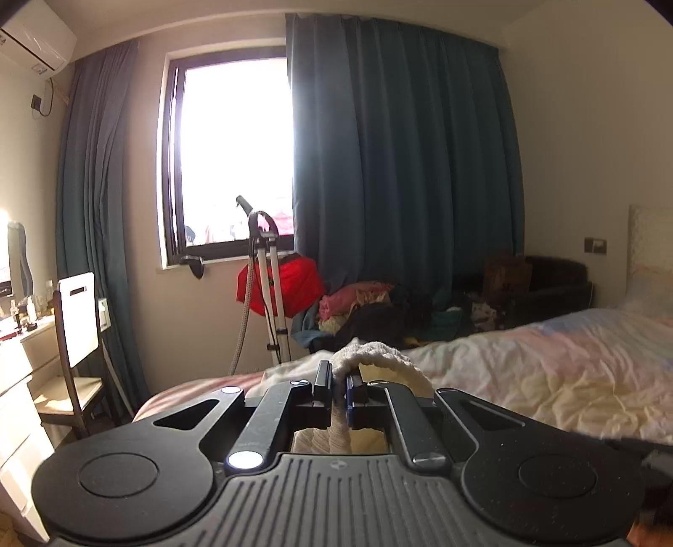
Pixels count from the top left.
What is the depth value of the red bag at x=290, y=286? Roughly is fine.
I'd estimate 5 feet.
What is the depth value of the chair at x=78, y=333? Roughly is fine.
I'd estimate 3 feet.
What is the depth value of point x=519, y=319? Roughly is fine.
I'd estimate 4 feet.
